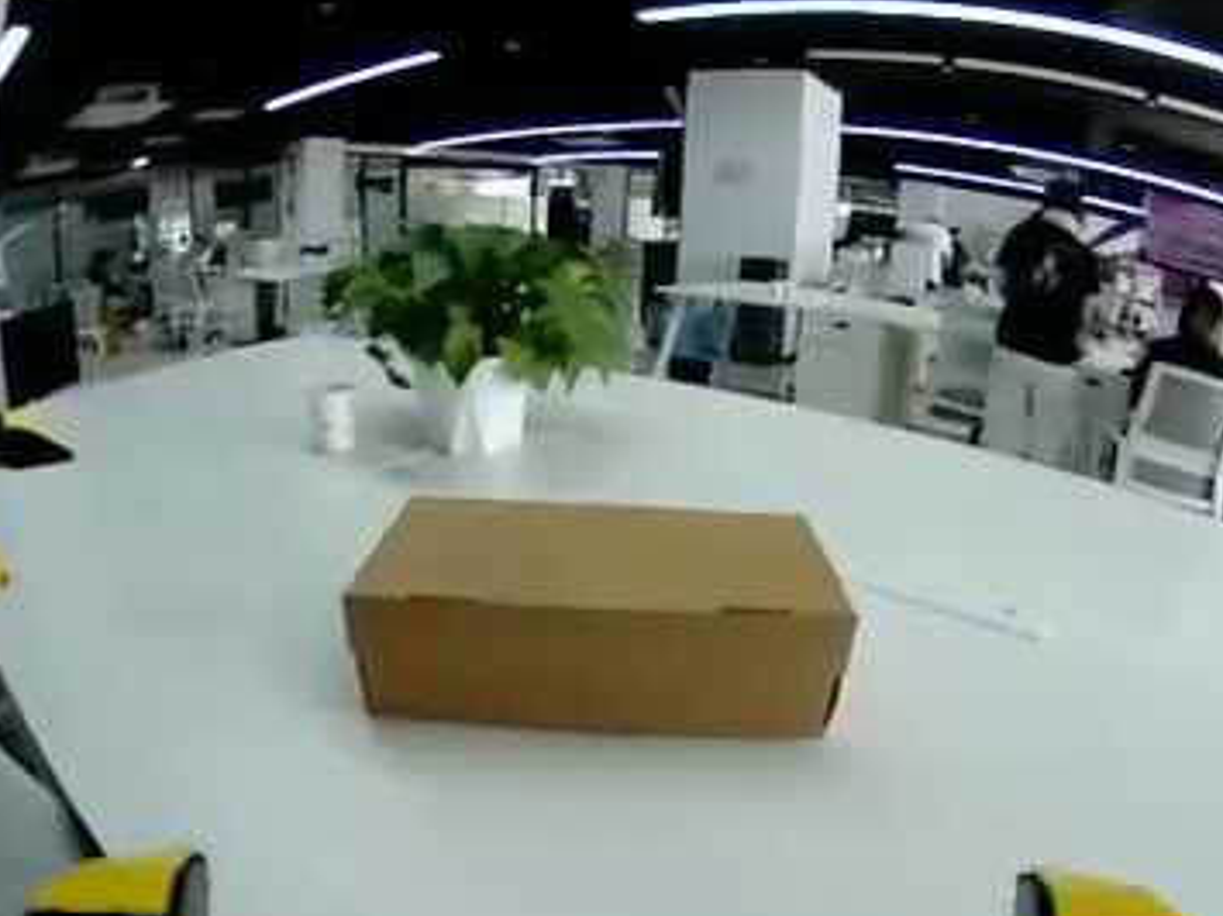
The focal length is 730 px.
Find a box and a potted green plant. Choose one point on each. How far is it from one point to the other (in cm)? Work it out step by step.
Box: pixel (494, 611), depth ≈ 40.0 cm
Potted green plant: pixel (480, 315), depth ≈ 81.1 cm
Offset across the image ≈ 30.9 cm
Depth offset = 81.1 - 40.0 = 41.1 cm
Straight-line distance = sqrt(offset across the image^2 + depth offset^2) = sqrt(30.9^2 + 41.1^2) = 51.4 cm
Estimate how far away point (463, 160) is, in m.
5.646
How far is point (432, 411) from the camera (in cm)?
91.7
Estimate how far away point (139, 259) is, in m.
5.292
